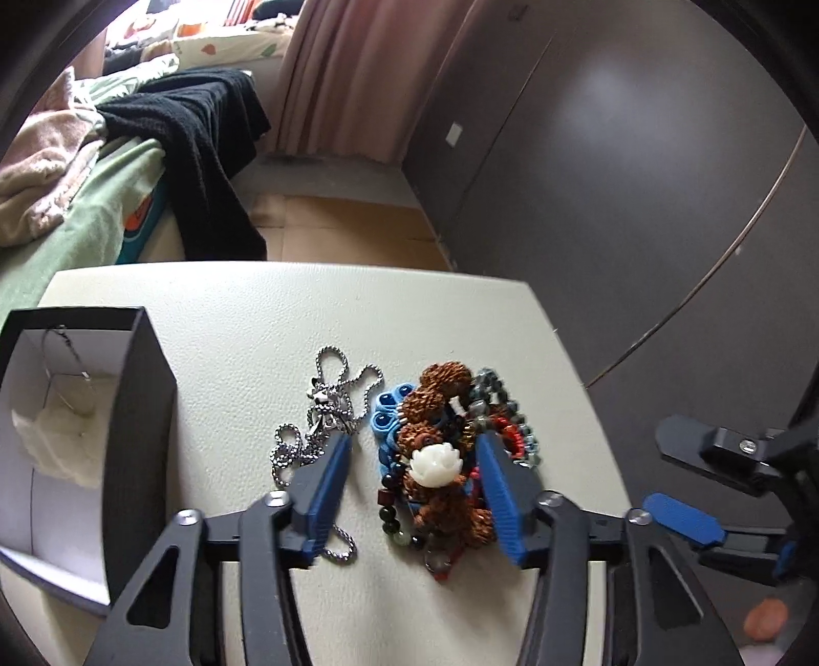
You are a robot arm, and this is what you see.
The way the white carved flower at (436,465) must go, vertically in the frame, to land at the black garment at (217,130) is up.
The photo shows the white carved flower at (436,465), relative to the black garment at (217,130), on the right.
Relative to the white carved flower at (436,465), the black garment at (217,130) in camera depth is farther.
